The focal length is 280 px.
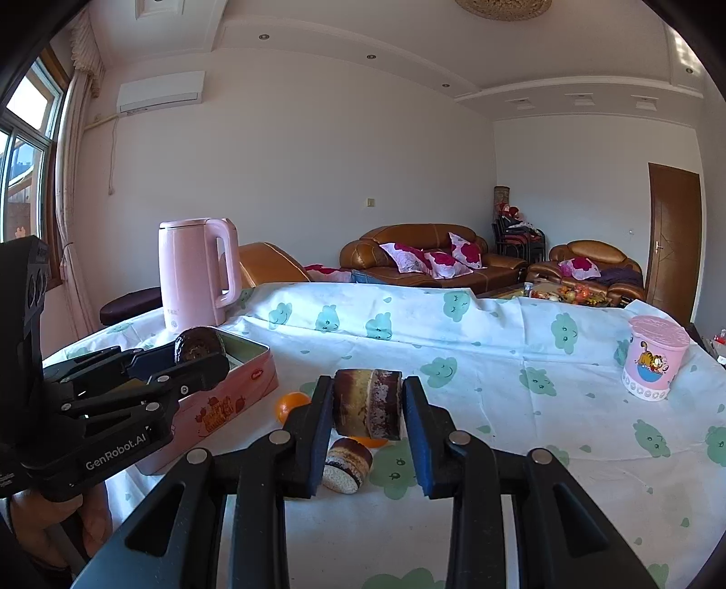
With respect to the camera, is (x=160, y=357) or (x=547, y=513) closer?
(x=547, y=513)

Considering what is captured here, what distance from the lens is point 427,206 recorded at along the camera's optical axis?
318.6 cm

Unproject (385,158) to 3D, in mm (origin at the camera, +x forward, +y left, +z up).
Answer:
(2734, -215, 1692)

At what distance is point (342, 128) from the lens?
2.383 metres

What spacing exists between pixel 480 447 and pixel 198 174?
2.523 m

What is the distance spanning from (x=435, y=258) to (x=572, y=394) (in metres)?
2.413

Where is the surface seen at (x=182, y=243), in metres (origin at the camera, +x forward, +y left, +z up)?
(0.417, 0.335, 0.125)

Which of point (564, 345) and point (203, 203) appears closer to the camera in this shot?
point (564, 345)

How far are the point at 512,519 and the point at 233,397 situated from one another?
0.261m

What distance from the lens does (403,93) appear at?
2.620 m

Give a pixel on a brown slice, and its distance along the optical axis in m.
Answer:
(367, 403), 0.108 m

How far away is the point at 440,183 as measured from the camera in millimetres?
3230

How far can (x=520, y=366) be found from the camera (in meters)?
0.319

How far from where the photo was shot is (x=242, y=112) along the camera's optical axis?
181.5cm

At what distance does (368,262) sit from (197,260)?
2.062 m

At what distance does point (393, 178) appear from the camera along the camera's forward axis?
2848 millimetres

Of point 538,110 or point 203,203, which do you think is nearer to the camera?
point 203,203

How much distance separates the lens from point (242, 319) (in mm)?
502
